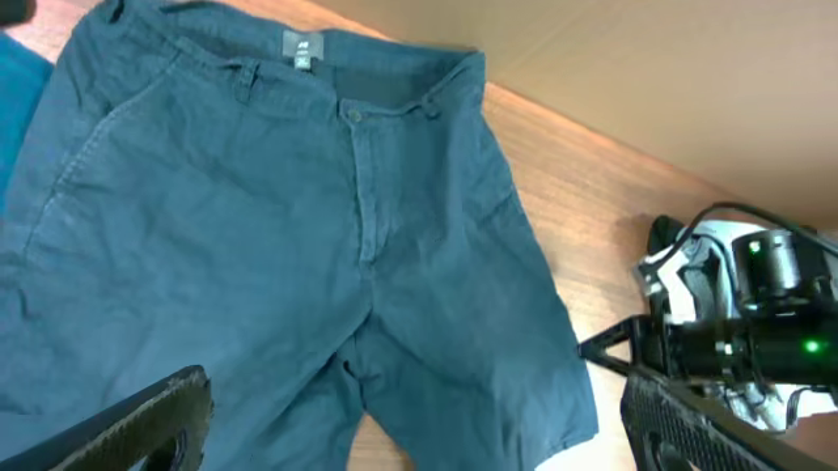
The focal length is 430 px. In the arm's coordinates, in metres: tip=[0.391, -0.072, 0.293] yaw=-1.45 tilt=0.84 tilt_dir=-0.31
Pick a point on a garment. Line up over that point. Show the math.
Garment: at (266, 229)
Spot straight below the gripper: (266, 365)
Gap right in the picture ≈ -0.013 m
Gap up in the picture ≈ 0.119 m
Picture right, in the arm's axes = (cos(yaw), sin(yaw)) = (cos(-1.45), sin(-1.45)) = (0.121, -0.993)
Picture up, in the arm's axes = (-sin(yaw), cos(yaw)) = (0.993, 0.121)
Move = gap right × picture right + gap up × picture up = -0.013 × (0.121, -0.993) + 0.119 × (0.993, 0.121) = (0.117, 0.027) m
New position = tip + move = (0.391, -0.072) + (0.117, 0.027) = (0.508, -0.045) m
Length of the move = √(0.117² + 0.027²) = 0.120 m
Lined up before moving (within 0.02 m)? 0.120 ≥ 0.02, so no
